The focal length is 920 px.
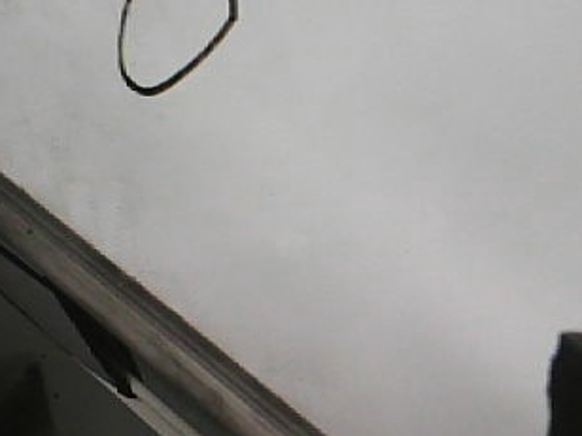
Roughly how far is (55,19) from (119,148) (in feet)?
0.168

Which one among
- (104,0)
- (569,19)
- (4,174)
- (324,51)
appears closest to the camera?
(569,19)

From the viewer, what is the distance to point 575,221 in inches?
9.32

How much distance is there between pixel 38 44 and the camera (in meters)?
0.323

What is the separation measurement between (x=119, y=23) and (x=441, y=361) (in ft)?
0.486

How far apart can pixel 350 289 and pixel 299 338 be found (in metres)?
0.023

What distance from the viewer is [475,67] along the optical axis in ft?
0.788

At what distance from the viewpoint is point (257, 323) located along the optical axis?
11.39 inches

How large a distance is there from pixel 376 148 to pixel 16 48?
0.148 meters

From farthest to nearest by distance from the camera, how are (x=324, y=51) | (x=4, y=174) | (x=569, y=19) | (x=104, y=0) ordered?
(x=4, y=174) > (x=104, y=0) > (x=324, y=51) > (x=569, y=19)

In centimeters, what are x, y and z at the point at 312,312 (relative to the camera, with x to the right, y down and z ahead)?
(0.7, 2.8, 28.0)

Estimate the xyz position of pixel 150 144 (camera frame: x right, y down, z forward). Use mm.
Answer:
(-46, -24, 302)

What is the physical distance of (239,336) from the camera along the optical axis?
294 millimetres

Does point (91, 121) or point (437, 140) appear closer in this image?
point (437, 140)

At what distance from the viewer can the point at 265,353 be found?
0.289 m

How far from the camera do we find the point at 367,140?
0.851 ft

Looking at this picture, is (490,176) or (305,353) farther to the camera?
(305,353)

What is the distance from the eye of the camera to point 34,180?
0.335m

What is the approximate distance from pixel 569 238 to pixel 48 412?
0.161 m

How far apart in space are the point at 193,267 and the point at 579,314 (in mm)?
122

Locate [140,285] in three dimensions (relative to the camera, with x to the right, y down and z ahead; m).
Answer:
(-0.051, 0.023, 0.314)

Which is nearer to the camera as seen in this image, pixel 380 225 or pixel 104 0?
pixel 380 225

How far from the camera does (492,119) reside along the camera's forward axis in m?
0.241
